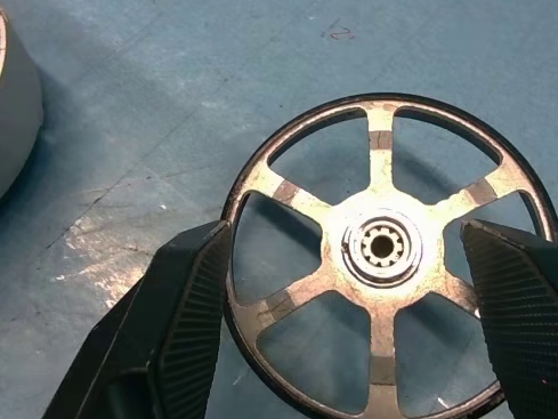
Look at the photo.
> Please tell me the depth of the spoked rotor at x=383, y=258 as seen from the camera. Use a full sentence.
The camera is separated from the spoked rotor at x=383, y=258 by 4.1 inches.
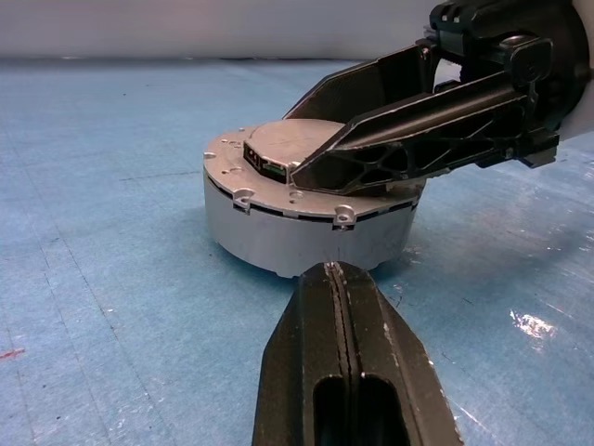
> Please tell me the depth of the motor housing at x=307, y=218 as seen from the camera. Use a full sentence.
The camera is separated from the motor housing at x=307, y=218 by 4.5 inches.
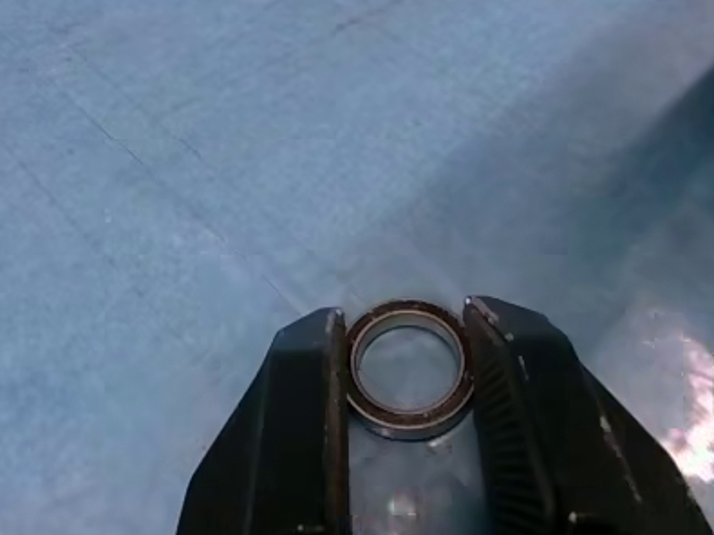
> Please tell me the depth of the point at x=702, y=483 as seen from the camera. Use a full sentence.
The camera is separated from the point at x=702, y=483 by 3.9 inches.
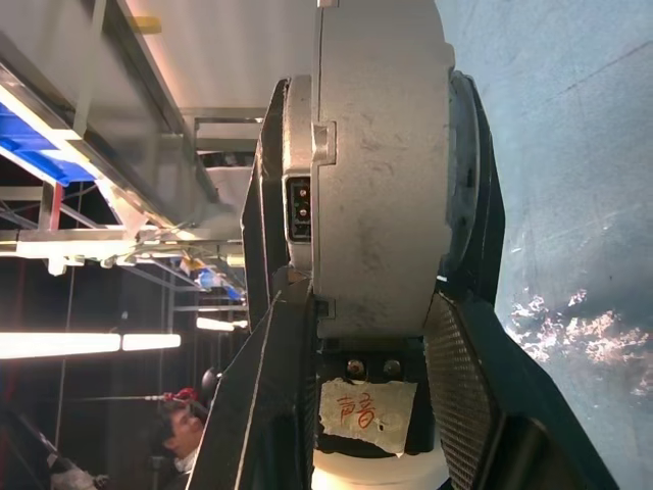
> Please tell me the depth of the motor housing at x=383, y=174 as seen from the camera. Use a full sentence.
The camera is separated from the motor housing at x=383, y=174 by 2.8 inches.
